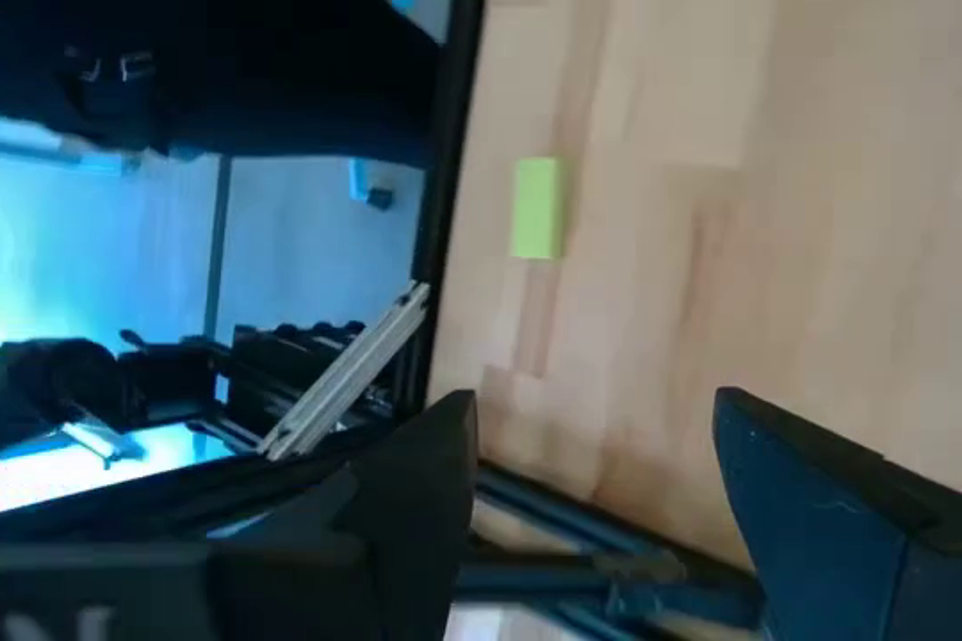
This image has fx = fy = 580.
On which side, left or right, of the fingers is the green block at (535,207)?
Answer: My answer: left.
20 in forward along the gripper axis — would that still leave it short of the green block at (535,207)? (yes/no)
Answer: No
